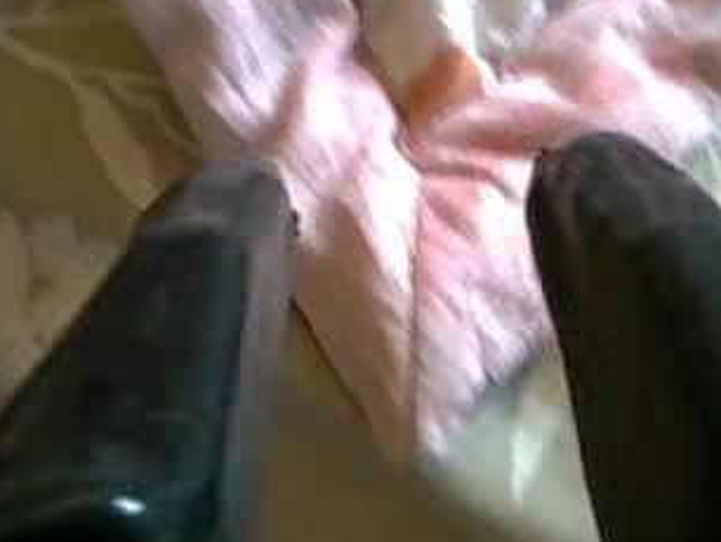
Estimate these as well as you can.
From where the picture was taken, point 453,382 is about 18.0 centimeters away.
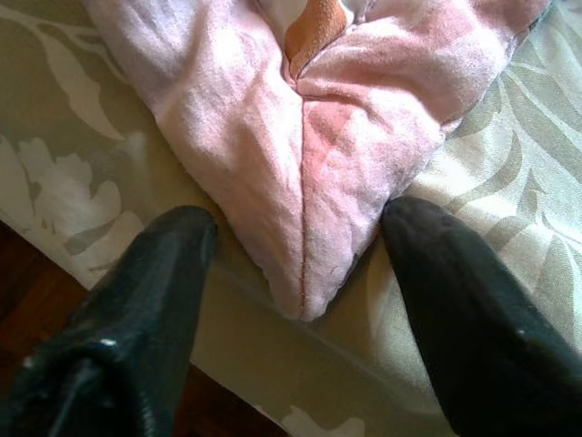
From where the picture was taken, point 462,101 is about 9.4 centimeters away.
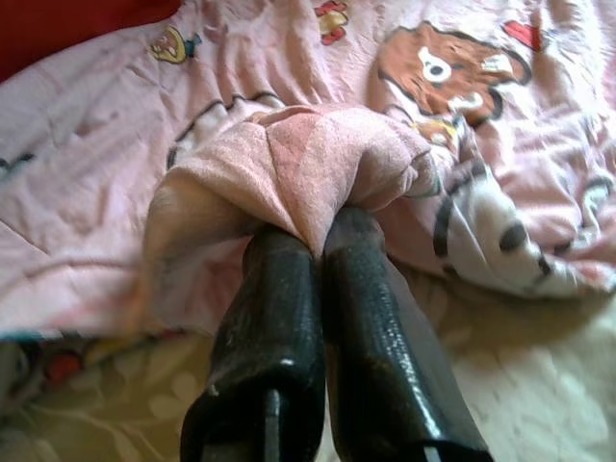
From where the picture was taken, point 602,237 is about 30.2 centimeters away.
